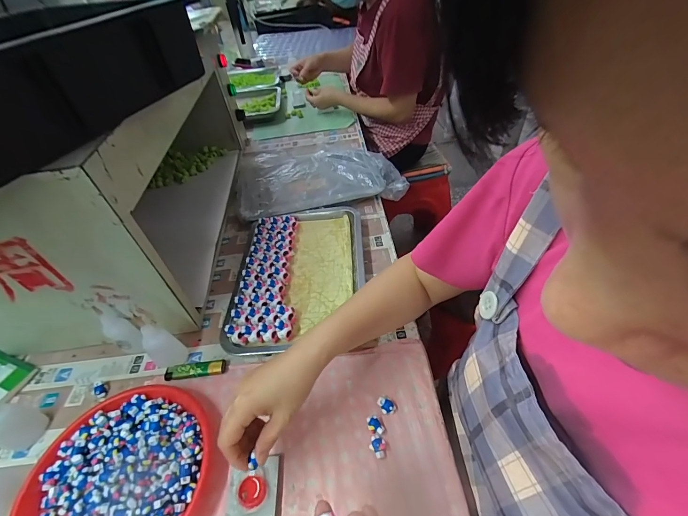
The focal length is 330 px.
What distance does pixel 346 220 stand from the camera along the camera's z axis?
2.017ft

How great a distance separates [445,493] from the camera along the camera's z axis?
0.331m

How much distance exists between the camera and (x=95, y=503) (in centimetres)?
33.4

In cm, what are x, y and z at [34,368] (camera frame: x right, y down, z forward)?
(-44.3, 15.8, 47.1)

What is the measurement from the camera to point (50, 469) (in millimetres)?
360

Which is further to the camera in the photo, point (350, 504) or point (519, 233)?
point (350, 504)

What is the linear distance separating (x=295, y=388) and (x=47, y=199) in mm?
311

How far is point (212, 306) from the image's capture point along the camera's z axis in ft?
1.740

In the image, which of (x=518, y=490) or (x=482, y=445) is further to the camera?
(x=482, y=445)

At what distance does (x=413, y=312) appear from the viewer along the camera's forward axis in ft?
1.376

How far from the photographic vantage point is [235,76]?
3.962 ft

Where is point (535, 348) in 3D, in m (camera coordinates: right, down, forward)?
(0.136, 0.064, 0.234)

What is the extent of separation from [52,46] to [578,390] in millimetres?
500

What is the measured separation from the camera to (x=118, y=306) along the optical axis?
0.444 meters

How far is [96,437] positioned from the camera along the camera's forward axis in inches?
14.94

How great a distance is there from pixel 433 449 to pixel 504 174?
293 mm

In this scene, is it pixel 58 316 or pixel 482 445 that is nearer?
pixel 482 445

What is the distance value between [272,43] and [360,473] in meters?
1.519

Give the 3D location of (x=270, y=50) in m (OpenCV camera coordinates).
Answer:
(-0.292, -0.832, 1.318)

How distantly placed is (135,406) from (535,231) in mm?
471

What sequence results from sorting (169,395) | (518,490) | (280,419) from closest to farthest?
(518,490)
(280,419)
(169,395)

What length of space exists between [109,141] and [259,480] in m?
0.390

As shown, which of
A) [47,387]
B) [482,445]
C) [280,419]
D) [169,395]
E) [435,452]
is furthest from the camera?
[47,387]
